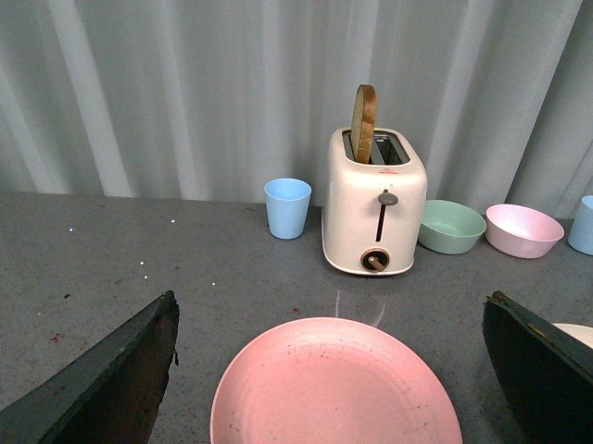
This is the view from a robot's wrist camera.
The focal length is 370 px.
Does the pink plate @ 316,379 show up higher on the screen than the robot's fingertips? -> no
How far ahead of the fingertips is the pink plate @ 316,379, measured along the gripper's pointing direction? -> 19 centimeters
